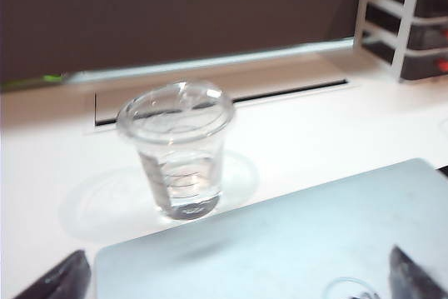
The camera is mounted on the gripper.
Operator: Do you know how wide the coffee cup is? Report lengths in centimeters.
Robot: 7.6
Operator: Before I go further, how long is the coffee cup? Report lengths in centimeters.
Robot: 11.7
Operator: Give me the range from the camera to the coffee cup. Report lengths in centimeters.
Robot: 28.8
